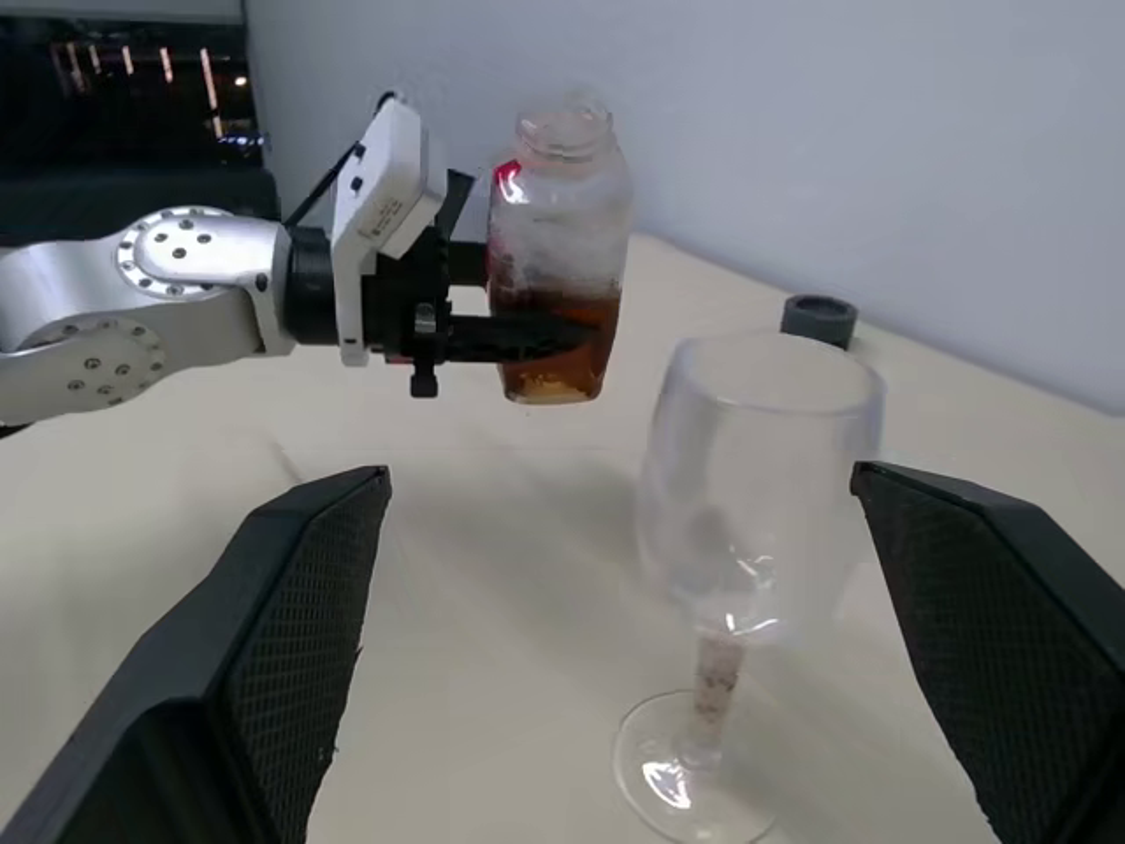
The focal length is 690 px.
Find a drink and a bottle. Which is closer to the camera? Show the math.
Drink: at (565, 378), depth: about 33.6 cm
Bottle: at (559, 211), depth: about 26.4 cm
Depths: 26.4 < 33.6
Closer to the camera: bottle
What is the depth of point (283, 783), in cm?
6.6
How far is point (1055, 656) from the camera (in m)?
0.064
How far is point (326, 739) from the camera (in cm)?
7.6
